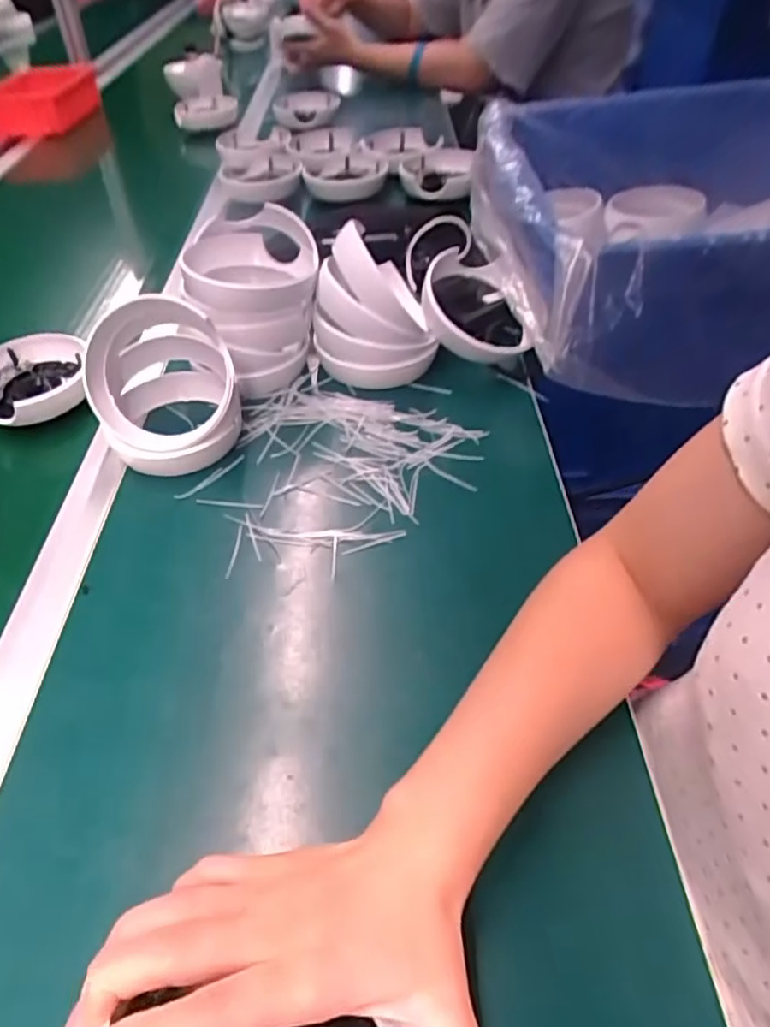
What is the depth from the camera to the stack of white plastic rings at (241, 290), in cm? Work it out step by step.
Edge pixels: (264, 204), (264, 398)
Physical span across the line of sight ≈ 17.8 cm
Span in pixels = 398 - 204 = 194 px
Focal length ≈ 630 px
Depth = focal length · physical span / span in pixels = 630 · 17.8 / 194 = 57.8 cm
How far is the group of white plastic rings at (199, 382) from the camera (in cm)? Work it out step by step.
Edge pixels: (161, 294), (161, 477)
Physical span across the line of sight ≈ 15.0 cm
Span in pixels = 477 - 294 = 183 px
Depth = focal length · physical span / span in pixels = 630 · 15.0 / 183 = 51.6 cm
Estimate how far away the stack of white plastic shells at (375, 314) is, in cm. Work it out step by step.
Edge pixels: (355, 220), (355, 388)
Physical span across the line of sight ≈ 15.2 cm
Span in pixels = 388 - 220 = 168 px
Depth = focal length · physical span / span in pixels = 630 · 15.2 / 168 = 57.0 cm
